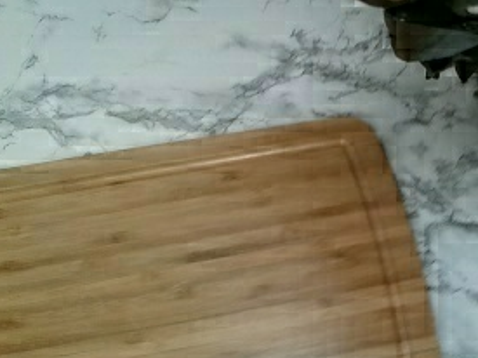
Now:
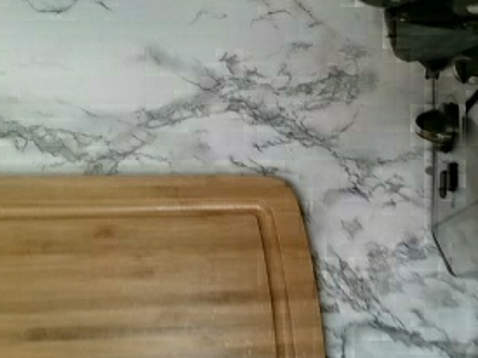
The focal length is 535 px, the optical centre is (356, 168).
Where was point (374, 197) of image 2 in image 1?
[433, 123]
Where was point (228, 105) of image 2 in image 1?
[303, 70]
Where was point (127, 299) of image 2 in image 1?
[255, 223]
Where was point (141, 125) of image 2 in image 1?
[239, 97]
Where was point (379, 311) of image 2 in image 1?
[453, 212]
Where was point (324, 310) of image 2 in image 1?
[407, 216]
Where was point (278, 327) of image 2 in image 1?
[374, 228]
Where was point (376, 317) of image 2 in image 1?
[450, 216]
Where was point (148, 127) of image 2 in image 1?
[245, 97]
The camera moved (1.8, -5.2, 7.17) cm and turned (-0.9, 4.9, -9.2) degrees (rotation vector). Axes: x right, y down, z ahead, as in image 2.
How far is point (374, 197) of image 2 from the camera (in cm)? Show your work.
Same point in image 1: (433, 123)
Lens distortion: small
Corrected for the turn = (433, 123) rotated by (0.9, -4.9, 9.2) degrees = (394, 124)
Disparity in y = 124 - 197 = -73 px
Pixels from centre = 124 - 168 = -44 px
Depth = (focal length × move down - pixels from centre × move ahead) / disparity = (535 × (-5.2) - (-44) × 7.17) / (-73) = (-2782 - (-315.48)) / (-73) = -2466.52 / (-73) = 33.8 cm
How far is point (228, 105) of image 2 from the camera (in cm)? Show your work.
Same point in image 1: (303, 70)
Lens distortion: small
Corrected for the turn = (303, 70) rotated by (0.9, -4.9, 9.2) degrees = (274, 49)
Disparity in y = 49 - 105 = -56 px
Pixels from centre = 49 - 168 = -119 px
Depth = (focal length × move down - pixels from centre × move ahead) / disparity = (535 × (-5.2) - (-119) × 7.17) / (-56) = (-2782 - (-853.23)) / (-56) = -1928.77 / (-56) = 34.4 cm
